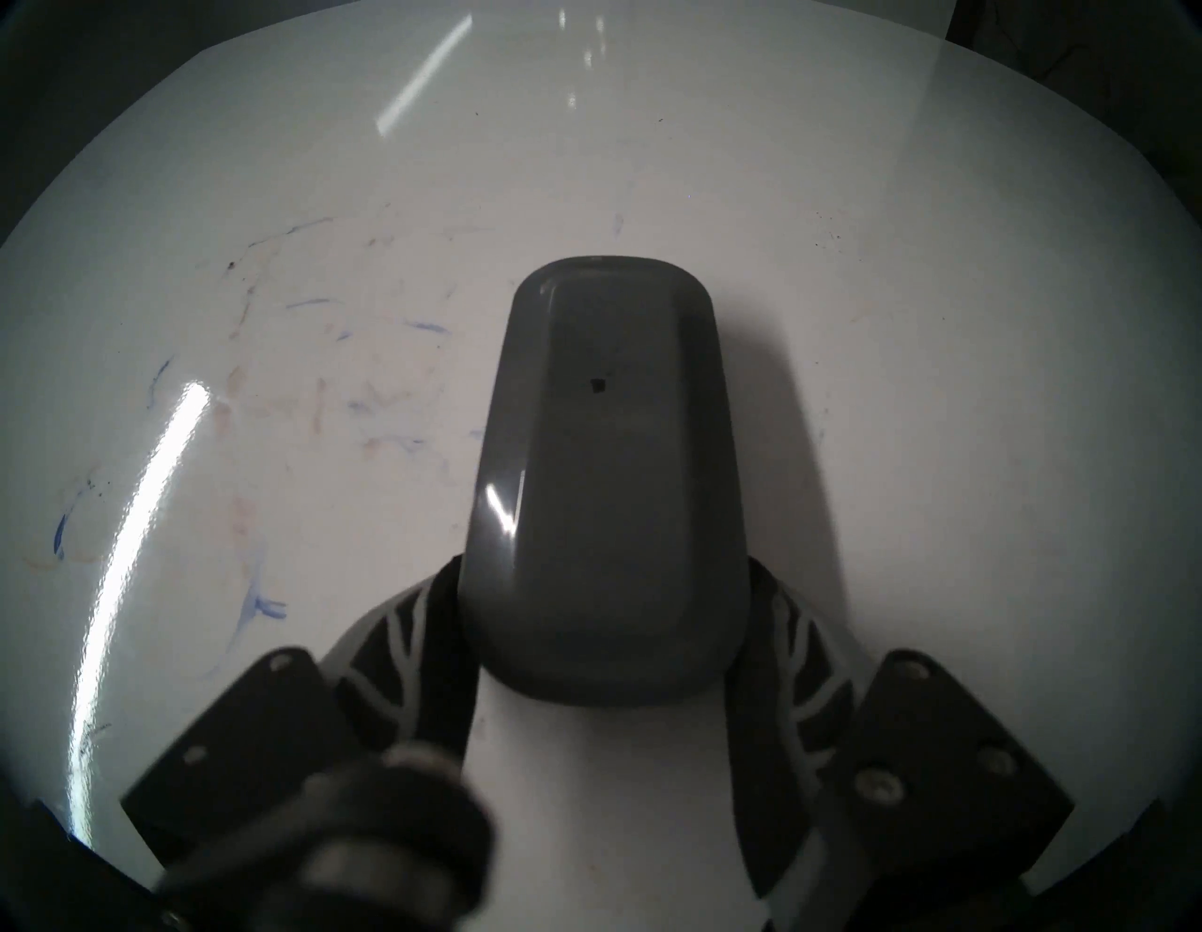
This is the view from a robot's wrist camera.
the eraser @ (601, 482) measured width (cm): 6.0
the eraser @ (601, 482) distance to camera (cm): 9.6
